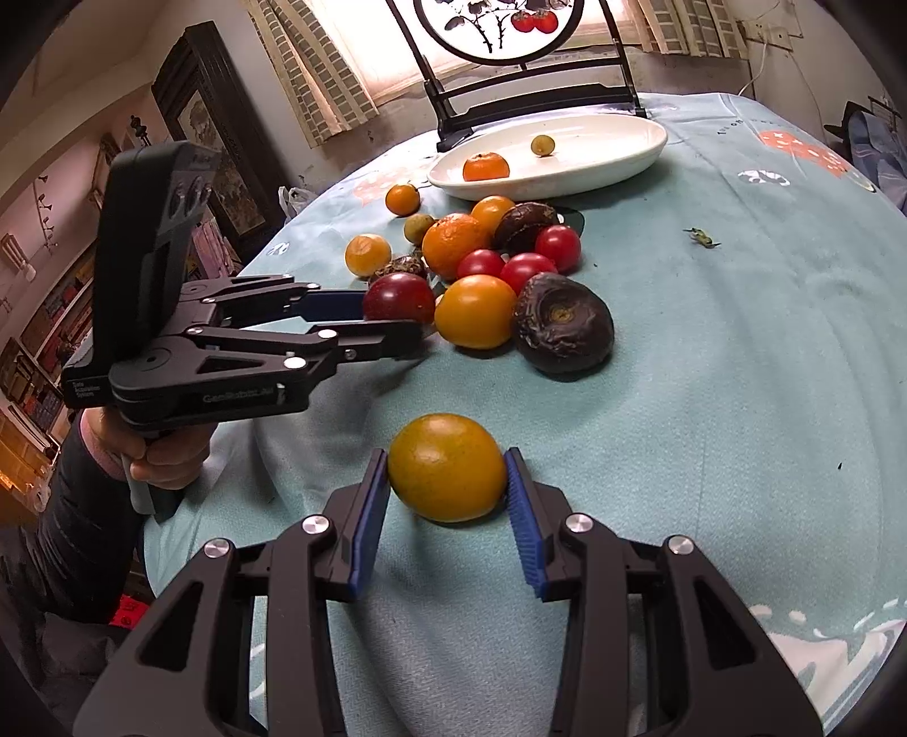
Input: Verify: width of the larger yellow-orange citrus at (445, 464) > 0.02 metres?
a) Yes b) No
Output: a
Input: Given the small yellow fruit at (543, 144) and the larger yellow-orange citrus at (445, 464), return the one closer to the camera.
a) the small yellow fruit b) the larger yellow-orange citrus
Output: b
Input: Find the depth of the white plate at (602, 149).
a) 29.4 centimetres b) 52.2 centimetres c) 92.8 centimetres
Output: a
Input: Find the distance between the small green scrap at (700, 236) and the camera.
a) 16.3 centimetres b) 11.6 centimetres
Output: a
